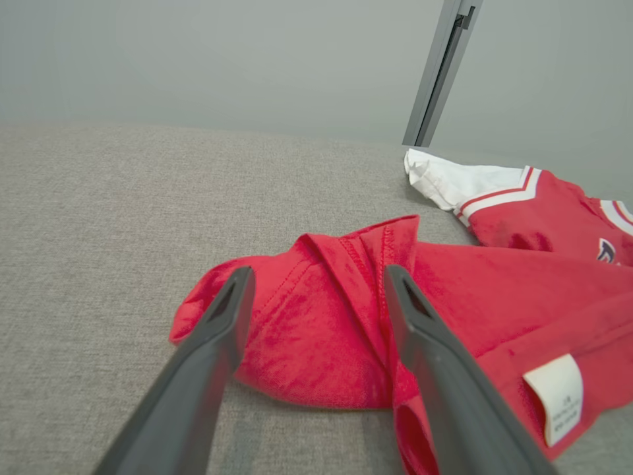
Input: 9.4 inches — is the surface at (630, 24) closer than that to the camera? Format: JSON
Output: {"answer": false}
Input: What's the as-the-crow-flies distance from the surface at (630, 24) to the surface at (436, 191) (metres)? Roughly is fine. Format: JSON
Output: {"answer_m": 0.66}
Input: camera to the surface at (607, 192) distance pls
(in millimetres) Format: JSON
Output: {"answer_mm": 359}
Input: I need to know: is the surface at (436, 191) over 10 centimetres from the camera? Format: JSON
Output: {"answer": true}
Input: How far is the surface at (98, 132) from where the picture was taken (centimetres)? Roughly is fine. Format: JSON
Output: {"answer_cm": 32}
